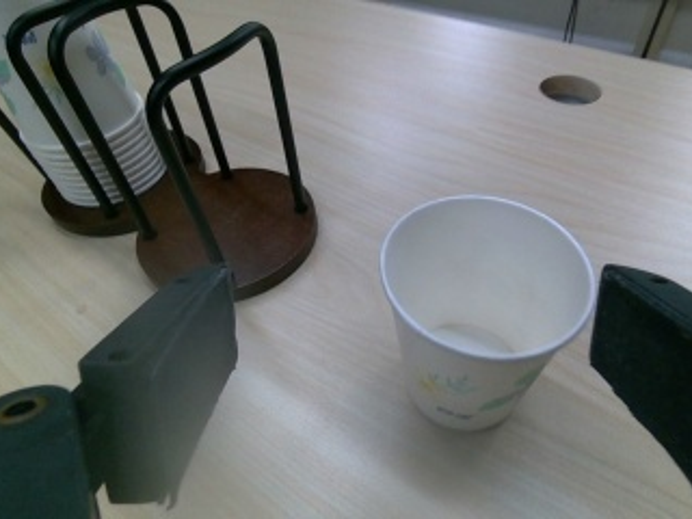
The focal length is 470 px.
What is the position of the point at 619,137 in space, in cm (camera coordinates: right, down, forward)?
(19.7, -8.8, 32.6)

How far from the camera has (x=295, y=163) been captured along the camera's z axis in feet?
0.850

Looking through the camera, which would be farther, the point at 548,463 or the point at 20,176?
the point at 20,176

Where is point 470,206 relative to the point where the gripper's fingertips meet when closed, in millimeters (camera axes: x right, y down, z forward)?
(35, -28, 75)

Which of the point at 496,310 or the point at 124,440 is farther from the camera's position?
the point at 496,310

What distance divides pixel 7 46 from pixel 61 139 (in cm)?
4.9

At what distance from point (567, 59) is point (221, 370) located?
433mm

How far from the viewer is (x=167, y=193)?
12.25 inches

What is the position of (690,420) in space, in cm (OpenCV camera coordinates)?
(5.4, 2.5, 7.0)

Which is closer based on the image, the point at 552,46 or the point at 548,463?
the point at 548,463

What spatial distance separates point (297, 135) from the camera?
36.4cm

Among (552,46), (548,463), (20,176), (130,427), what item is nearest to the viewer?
(130,427)

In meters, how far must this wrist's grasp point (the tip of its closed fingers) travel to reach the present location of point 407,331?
0.050

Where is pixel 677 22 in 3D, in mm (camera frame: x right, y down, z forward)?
(833, -595, 1122)

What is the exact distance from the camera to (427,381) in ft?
0.573

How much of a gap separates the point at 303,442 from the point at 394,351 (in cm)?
5.9

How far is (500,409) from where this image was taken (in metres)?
0.179

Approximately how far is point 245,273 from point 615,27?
4.679 ft

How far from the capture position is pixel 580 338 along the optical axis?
221 millimetres

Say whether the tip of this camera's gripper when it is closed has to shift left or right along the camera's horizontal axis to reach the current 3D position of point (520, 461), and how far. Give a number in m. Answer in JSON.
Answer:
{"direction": "right", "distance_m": 0.056}

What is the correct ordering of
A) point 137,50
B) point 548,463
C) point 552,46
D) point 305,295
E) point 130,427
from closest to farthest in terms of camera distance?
point 130,427
point 548,463
point 305,295
point 552,46
point 137,50

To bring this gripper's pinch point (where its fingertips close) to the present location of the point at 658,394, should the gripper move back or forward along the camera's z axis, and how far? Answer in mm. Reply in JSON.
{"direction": "back", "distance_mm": 35}

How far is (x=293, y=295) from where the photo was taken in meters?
0.258

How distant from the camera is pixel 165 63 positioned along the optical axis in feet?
1.550

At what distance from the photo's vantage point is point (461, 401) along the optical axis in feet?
0.566

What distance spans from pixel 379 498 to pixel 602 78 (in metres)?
0.375

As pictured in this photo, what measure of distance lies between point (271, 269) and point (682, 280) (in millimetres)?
220
